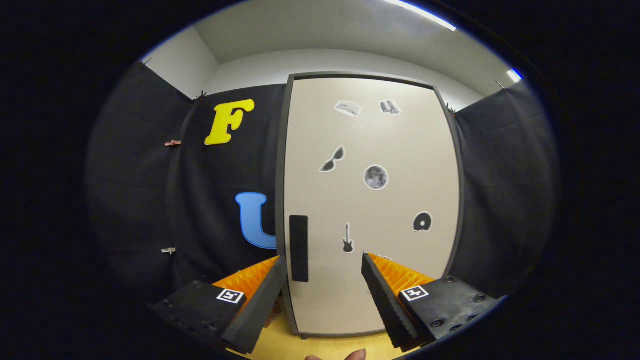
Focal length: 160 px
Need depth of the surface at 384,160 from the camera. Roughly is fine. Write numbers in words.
twenty-seven centimetres
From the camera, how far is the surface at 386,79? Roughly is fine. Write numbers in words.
twenty-nine centimetres
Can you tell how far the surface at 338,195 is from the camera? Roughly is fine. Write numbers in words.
twenty-seven centimetres
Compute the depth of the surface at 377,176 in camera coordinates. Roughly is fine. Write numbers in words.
twenty-seven centimetres
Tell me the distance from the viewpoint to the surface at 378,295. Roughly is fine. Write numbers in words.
nine centimetres
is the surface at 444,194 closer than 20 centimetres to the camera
no
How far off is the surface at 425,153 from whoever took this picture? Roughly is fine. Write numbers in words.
twenty-seven centimetres
